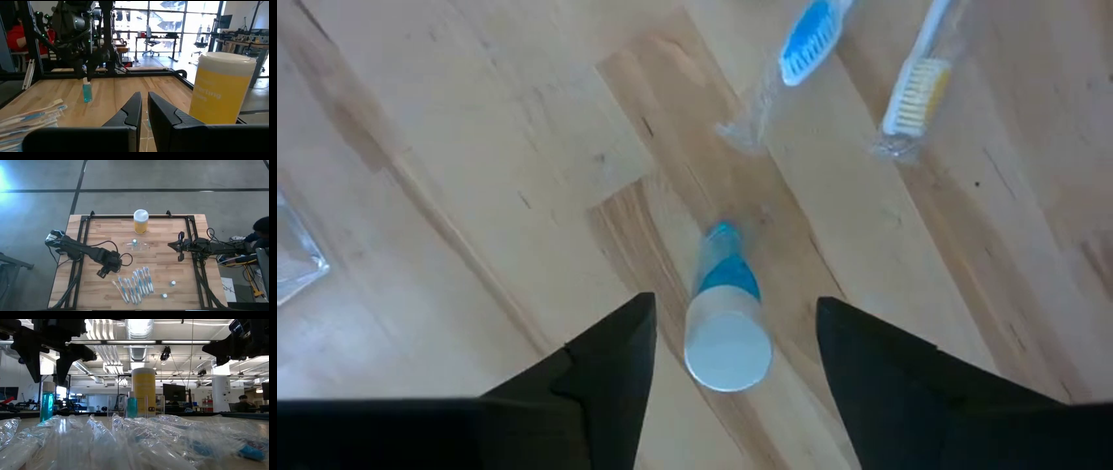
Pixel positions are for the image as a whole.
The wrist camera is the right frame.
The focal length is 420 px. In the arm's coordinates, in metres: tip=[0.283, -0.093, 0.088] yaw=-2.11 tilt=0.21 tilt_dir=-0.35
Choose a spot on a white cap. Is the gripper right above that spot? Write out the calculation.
White cap: pixel (725, 324)
Spot straight below the gripper: (738, 313)
Gap right in the picture ≈ -0.003 m
Gap up in the picture ≈ -0.001 m
Picture right, in the arm's axes = (cos(yaw), sin(yaw)) = (cos(-2.11), sin(-2.11)) = (-0.513, -0.858)
Picture up, in the arm's axes = (-sin(yaw), cos(yaw)) = (0.858, -0.513)
Move = gap right · picture right + gap up · picture up = -0.003 · (-0.513, -0.858) + (-0.001) · (0.858, -0.513) = (0.001, 0.003) m
Target = tip + move = (0.283, -0.093) + (0.001, 0.003) = (0.284, -0.090) m
Distance to move = √(0.001² + 0.003²) = 0.003 m
Lined up (within 0.02 m)? 0.003 < 0.02, so yes
